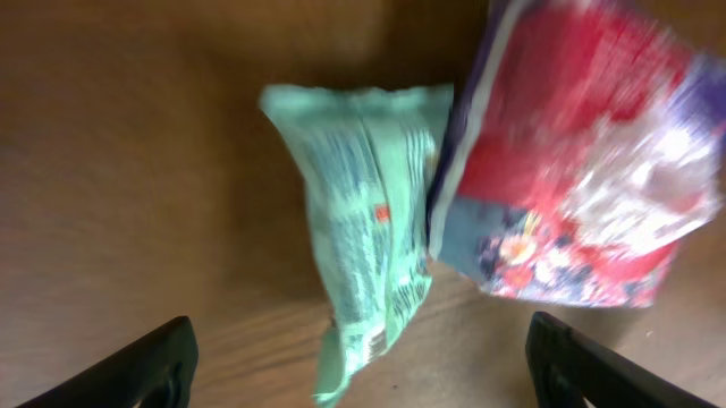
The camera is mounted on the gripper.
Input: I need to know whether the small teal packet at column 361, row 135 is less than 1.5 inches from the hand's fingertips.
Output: no
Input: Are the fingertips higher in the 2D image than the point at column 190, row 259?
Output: no
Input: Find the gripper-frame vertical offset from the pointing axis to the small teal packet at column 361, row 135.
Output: 1.6 inches up
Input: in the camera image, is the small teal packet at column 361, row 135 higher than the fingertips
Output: yes
